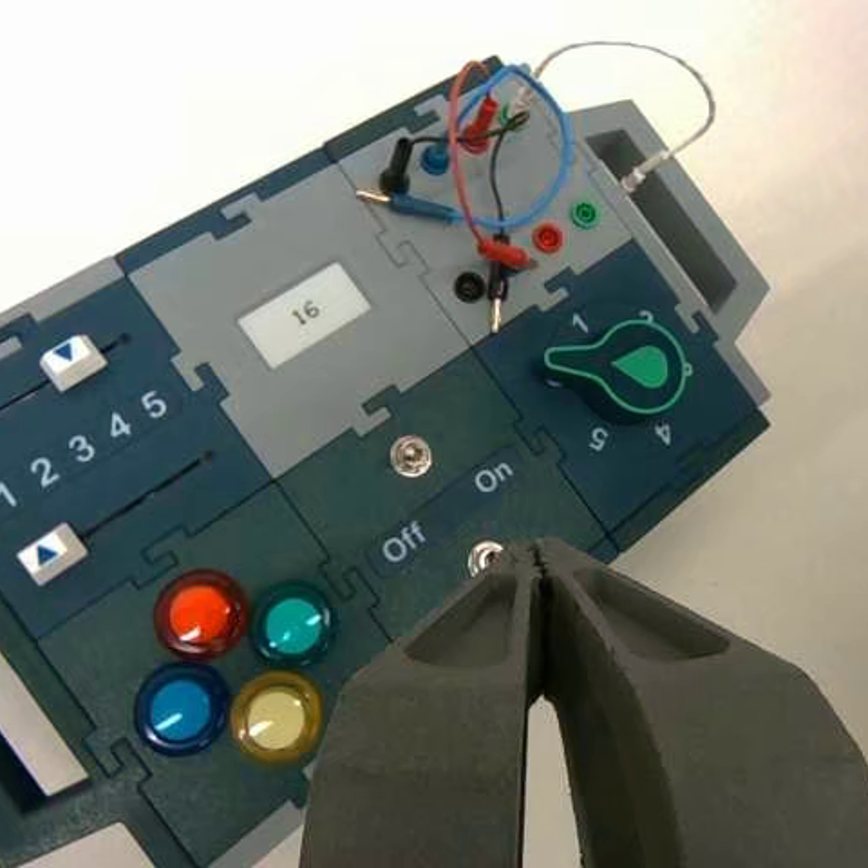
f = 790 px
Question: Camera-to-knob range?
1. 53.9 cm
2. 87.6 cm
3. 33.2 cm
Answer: 3

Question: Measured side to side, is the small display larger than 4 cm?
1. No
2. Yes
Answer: 1

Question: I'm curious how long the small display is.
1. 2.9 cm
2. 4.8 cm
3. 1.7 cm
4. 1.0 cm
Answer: 2

